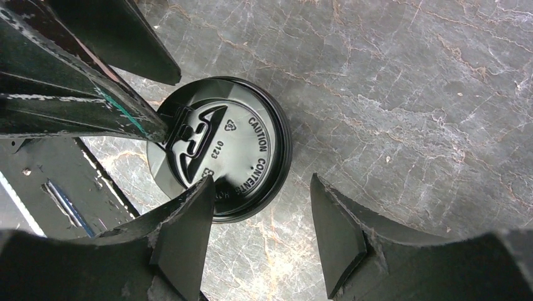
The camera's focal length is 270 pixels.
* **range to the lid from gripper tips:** 29 mm
